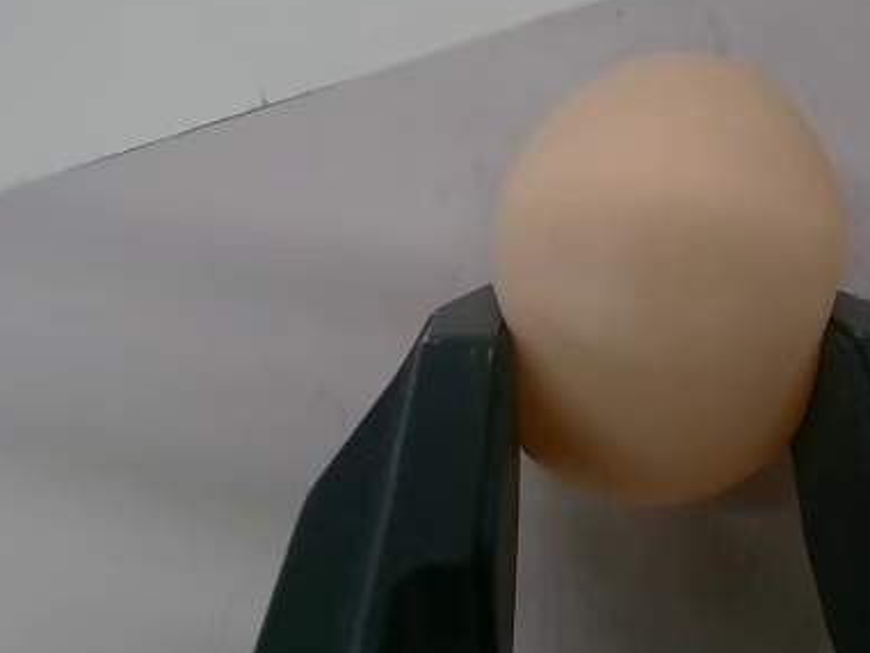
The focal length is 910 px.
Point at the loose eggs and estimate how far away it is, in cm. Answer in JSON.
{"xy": [667, 270], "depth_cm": 7.8}
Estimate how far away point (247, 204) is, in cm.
12.4
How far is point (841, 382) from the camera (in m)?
0.083
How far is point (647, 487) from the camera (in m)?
0.089
